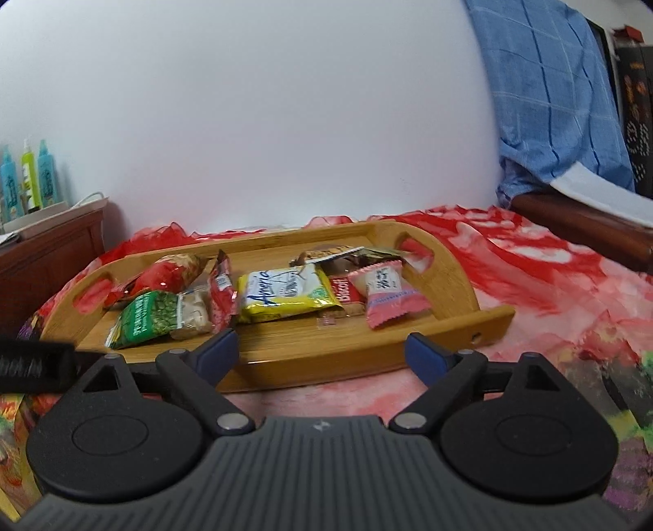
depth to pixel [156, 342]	19.9cm
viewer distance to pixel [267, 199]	64.2cm
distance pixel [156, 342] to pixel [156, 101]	60.3cm
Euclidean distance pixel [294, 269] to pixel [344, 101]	47.2cm
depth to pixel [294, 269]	26.1cm
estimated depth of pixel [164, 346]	19.5cm
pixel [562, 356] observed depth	14.0cm
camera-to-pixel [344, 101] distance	57.9cm
